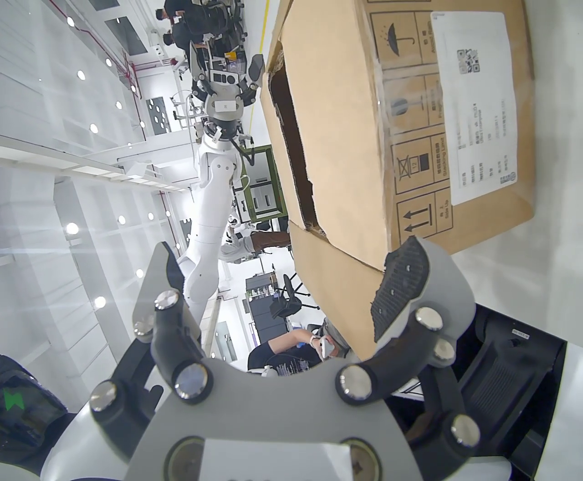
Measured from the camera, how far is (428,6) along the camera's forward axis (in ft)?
0.38

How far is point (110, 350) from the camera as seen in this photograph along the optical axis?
4.17 m

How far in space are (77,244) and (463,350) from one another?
5.80m

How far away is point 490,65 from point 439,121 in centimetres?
6.0

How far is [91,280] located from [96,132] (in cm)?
326.7

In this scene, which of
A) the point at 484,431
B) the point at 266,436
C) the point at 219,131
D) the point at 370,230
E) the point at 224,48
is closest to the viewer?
the point at 266,436

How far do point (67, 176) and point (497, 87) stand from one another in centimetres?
605.8

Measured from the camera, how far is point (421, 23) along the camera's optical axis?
0.12 metres

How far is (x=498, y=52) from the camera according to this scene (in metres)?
0.13

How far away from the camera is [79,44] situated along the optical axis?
407.1 centimetres

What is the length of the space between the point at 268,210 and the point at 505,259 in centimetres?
202.7

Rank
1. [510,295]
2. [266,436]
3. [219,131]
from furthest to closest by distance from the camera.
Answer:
[219,131] → [510,295] → [266,436]

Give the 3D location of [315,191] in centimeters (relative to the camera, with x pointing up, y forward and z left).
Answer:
(4.4, 25.0, -3.1)

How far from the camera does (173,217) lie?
22.414ft

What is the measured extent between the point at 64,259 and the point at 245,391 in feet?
18.42

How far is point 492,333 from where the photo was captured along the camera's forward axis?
0.56m

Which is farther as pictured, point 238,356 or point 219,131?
point 238,356

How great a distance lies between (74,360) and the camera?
3509 mm

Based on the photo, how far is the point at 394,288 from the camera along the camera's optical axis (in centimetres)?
8.5

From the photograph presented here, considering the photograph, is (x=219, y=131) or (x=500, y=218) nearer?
(x=500, y=218)

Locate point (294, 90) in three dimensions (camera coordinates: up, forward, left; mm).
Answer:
(147, 224, -6)

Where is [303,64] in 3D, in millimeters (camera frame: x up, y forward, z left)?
(154, 195, -14)

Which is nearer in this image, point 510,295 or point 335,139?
point 335,139
